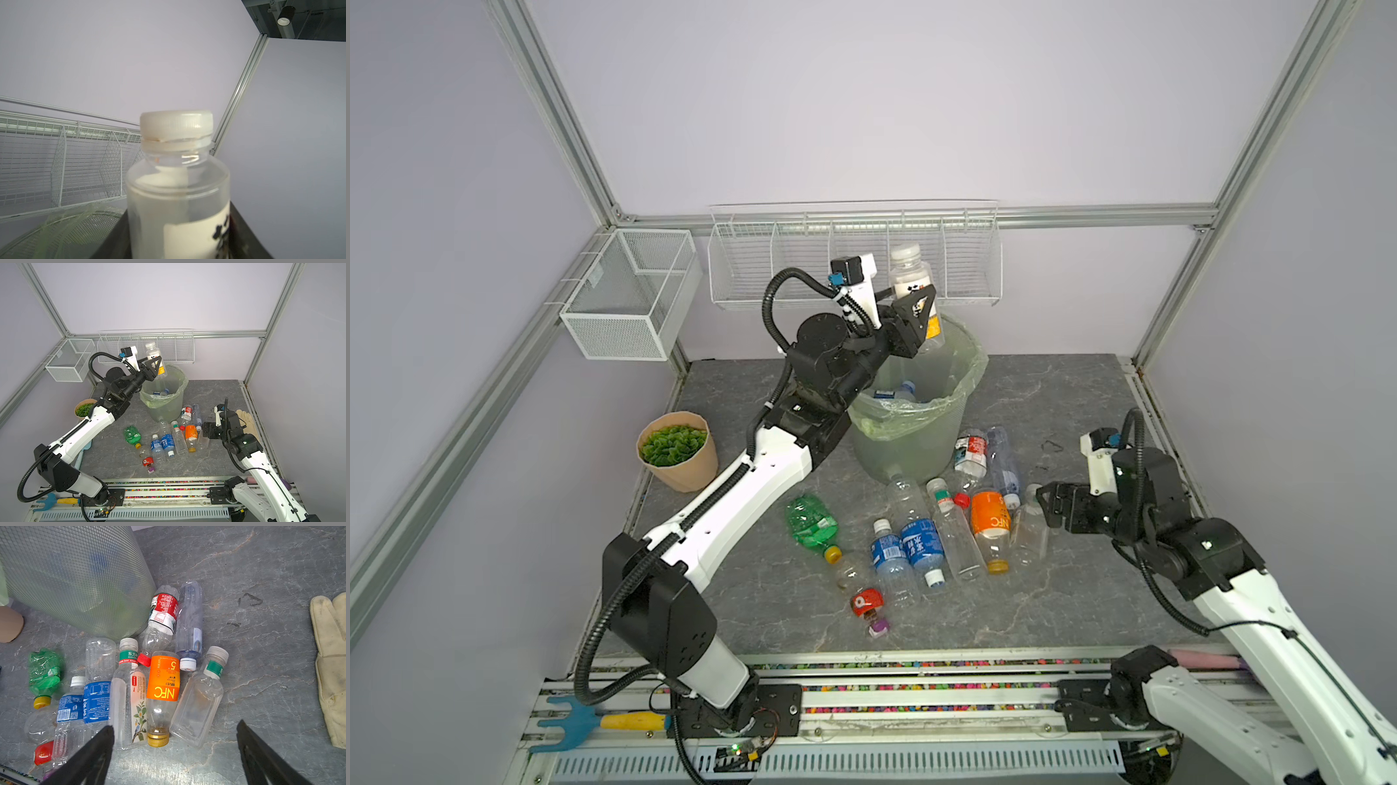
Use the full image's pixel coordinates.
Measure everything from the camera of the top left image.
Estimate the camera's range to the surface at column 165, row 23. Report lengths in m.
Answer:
About 0.402 m.
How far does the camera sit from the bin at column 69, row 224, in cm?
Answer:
About 26.8 cm.
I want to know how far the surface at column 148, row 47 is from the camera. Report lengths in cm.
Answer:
About 40.1 cm.
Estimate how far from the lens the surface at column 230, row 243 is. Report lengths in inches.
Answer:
About 2.9 in.
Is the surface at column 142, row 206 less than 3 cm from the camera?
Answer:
No.
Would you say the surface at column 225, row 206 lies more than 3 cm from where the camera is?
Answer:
Yes.
